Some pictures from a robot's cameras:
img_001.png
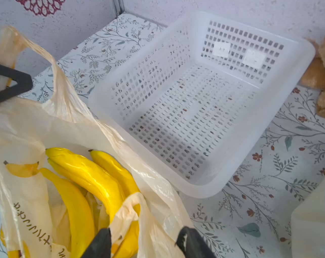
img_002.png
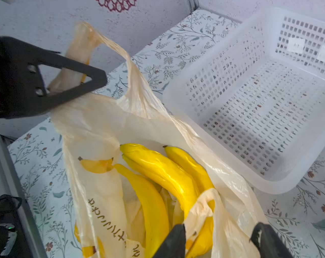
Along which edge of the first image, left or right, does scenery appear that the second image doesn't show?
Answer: Right
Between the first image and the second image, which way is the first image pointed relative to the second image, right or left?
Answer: Right
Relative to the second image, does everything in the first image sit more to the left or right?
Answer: Left
